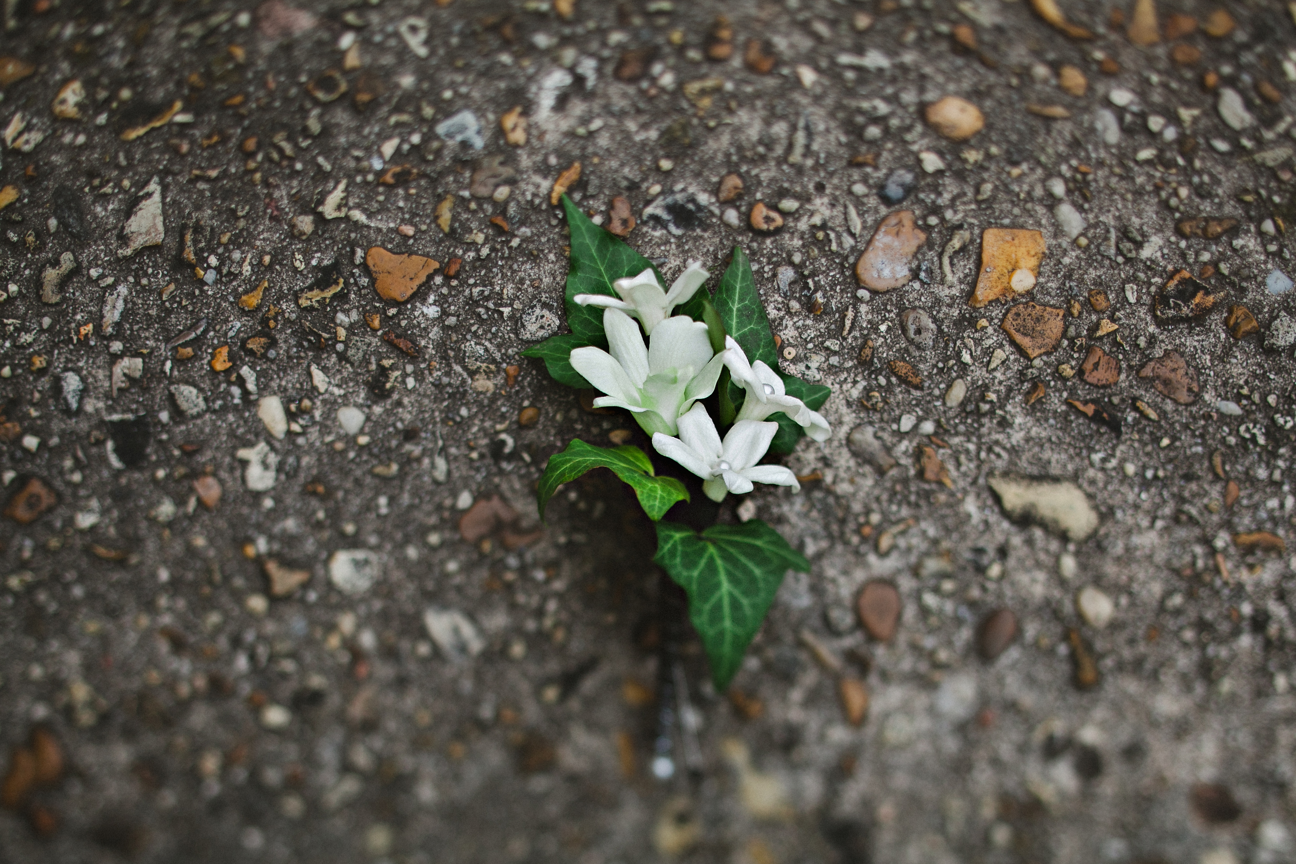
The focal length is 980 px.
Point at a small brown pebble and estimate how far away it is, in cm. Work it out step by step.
Location: (890, 253)
Opposite edges: (870, 289), (913, 211)
Size in the image = sqrt((913 - 870)^2 + (289 - 211)^2) = 89 px
Real size: about 1.9 cm
Distance = focal length * real size / size in the image = 980 * 1.9 / 89 = 20.9 cm
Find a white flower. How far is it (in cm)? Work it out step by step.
Location: (651, 368)
Opposite edges: (572, 363), (720, 373)
Size in the image = sqrt((720 - 572)^2 + (373 - 363)^2) = 148 px
Real size: about 2.7 cm
Distance = focal length * real size / size in the image = 980 * 2.7 / 148 = 17.9 cm
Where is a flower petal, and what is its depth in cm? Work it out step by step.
Location: (626, 345)
Opposite edges: (611, 310), (643, 383)
Size in the image = sqrt((643 - 611)^2 + (383 - 310)^2) = 80 px
Real size: about 1.5 cm
Distance = focal length * real size / size in the image = 980 * 1.5 / 80 = 18.4 cm
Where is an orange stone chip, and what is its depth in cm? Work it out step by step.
Location: (1007, 263)
Opposite edges: (977, 307), (1030, 230)
Size in the image = sqrt((1030 - 977)^2 + (307 - 230)^2) = 93 px
Real size: about 2.0 cm
Distance = focal length * real size / size in the image = 980 * 2.0 / 93 = 21.1 cm
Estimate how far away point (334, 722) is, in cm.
17.5
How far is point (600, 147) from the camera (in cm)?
22.4
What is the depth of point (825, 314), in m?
0.208
